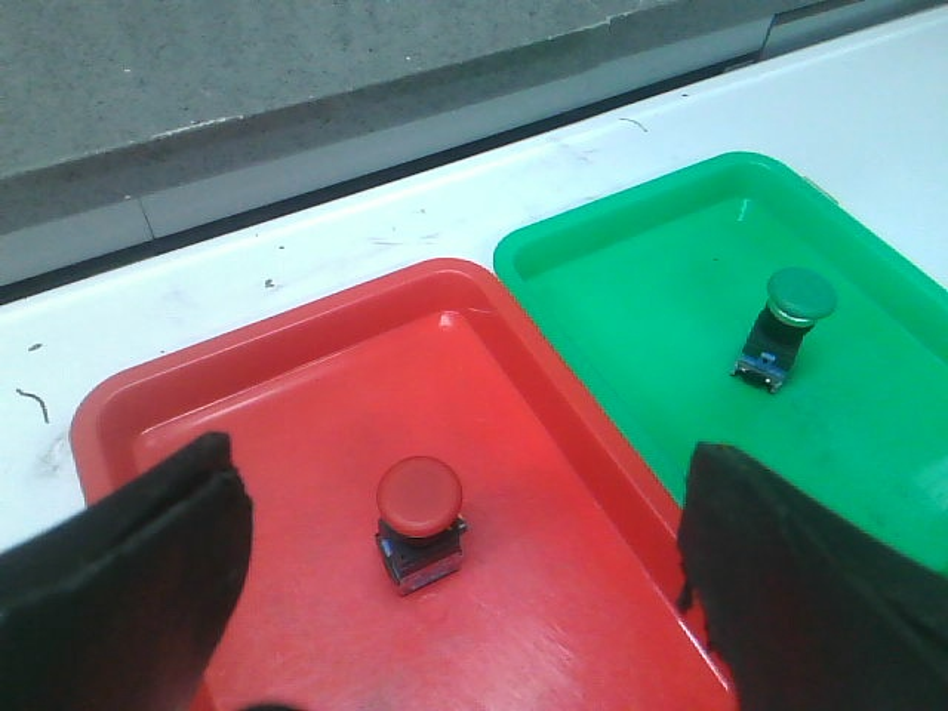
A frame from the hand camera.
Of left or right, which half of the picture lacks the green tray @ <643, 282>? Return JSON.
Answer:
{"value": "left"}
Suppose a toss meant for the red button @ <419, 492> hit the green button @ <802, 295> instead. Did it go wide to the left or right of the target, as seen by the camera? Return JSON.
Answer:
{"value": "right"}
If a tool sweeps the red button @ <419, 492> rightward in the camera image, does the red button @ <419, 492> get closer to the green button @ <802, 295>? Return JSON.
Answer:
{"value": "yes"}
